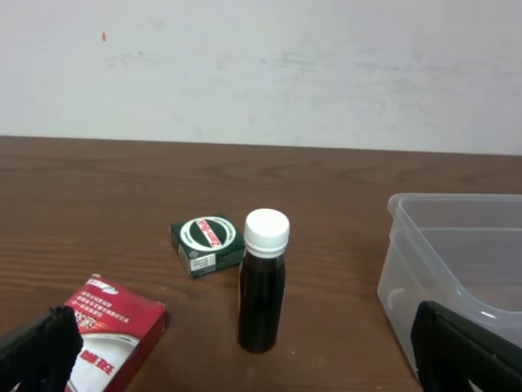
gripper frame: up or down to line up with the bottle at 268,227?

down

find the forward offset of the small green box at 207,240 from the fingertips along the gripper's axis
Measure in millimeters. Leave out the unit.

224

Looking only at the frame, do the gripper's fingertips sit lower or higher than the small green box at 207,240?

lower

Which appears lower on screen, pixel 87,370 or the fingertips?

pixel 87,370

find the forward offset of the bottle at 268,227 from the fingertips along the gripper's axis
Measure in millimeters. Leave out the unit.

127

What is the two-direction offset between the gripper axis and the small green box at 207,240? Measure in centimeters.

left: 3.0, down: 12.0

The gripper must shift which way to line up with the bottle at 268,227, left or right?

right

